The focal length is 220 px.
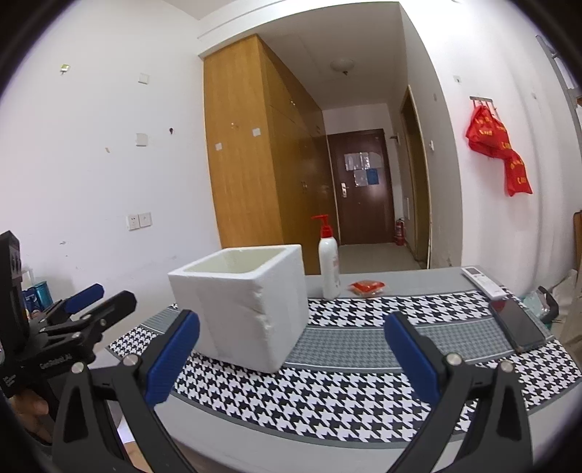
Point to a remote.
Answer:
[481,280]

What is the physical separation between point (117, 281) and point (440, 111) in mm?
2283

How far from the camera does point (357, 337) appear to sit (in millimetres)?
359

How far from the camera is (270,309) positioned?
28.9cm

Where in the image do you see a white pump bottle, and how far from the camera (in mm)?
(329, 265), 499 mm

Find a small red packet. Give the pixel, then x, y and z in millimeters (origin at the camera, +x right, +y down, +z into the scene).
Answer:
(367,287), at (179, 93, 500)

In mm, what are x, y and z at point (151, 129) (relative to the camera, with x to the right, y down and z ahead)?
(-941, -798, 1129)

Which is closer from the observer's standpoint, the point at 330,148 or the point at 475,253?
the point at 475,253

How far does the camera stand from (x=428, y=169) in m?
1.698

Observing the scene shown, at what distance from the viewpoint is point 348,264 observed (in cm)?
301.5

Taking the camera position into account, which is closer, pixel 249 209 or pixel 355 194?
pixel 249 209

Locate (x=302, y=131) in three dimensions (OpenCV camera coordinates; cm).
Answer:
(13.1, -132.4, 229.8)

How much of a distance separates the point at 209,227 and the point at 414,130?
2.575 m

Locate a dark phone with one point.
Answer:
(516, 329)

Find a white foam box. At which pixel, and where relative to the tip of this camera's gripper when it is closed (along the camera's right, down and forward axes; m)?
[241, 301], offset (-0.065, 0.033, 0.147)

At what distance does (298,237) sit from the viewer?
1974mm

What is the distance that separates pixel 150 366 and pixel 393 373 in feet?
1.002

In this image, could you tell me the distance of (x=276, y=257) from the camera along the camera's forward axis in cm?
34.0

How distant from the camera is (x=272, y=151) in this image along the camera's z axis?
152.7 cm

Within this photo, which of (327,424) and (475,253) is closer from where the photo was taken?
(327,424)

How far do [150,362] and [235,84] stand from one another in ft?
6.549

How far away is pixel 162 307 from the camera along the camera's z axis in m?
1.238

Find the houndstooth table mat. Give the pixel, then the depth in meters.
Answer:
(363, 363), 0.291 meters
